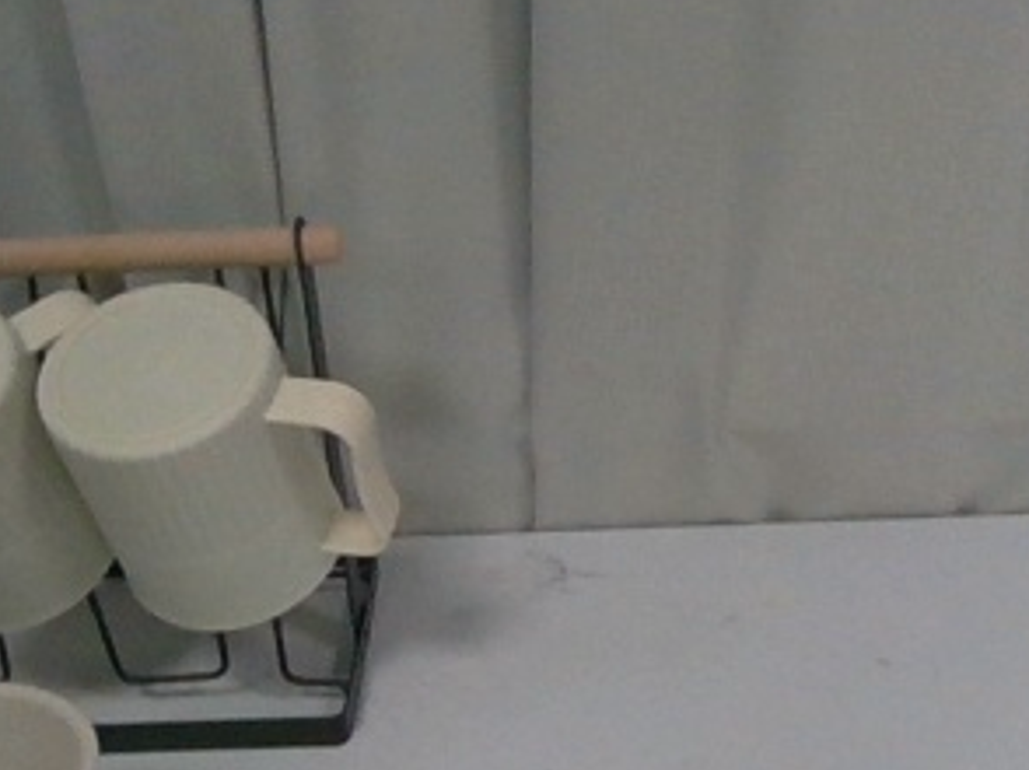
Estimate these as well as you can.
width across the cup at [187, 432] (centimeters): 8.5
